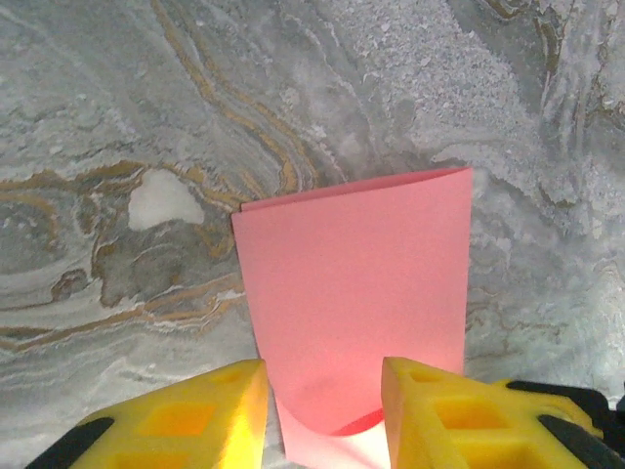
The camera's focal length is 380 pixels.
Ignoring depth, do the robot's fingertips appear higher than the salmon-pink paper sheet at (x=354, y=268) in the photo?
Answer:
no
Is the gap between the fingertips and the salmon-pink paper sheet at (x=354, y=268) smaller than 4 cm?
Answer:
no
